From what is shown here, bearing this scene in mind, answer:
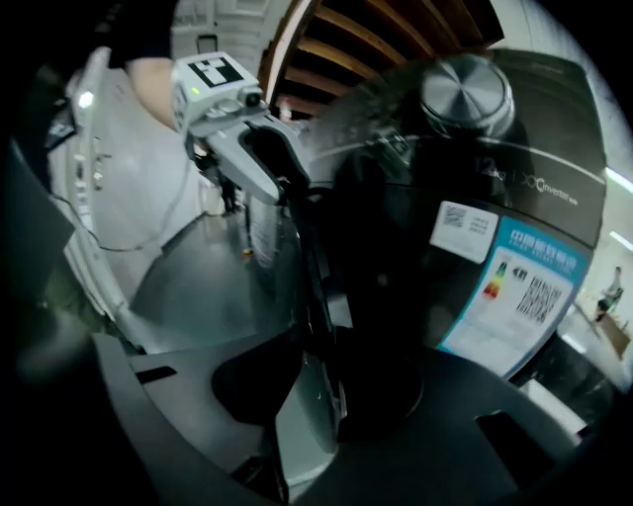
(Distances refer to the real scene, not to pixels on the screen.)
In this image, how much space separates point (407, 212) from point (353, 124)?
127 mm

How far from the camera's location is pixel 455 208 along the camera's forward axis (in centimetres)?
7.9

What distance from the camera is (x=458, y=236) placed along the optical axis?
8.0 centimetres

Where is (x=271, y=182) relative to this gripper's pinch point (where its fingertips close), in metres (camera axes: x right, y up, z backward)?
(-0.038, 0.120, -0.023)

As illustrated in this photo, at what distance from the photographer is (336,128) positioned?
0.17m

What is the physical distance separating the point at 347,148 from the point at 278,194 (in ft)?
0.34

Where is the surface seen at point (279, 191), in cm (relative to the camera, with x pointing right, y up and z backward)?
(-3.8, 5.9, -13.4)

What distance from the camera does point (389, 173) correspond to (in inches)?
4.67

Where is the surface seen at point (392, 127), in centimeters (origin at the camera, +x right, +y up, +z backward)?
(6.6, 11.4, -10.4)

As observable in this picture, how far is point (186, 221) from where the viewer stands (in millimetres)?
2371

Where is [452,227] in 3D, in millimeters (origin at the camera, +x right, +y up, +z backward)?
(92, 18, -82)

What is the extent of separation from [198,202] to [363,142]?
412.1 centimetres

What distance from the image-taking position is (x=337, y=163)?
6.98 inches

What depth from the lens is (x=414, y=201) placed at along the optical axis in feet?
0.34

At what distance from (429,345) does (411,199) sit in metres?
0.12

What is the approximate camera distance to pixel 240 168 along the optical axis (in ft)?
0.39

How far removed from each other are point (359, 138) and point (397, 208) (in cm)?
9.3

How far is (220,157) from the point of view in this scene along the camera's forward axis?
112mm

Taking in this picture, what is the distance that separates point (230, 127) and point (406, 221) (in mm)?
196
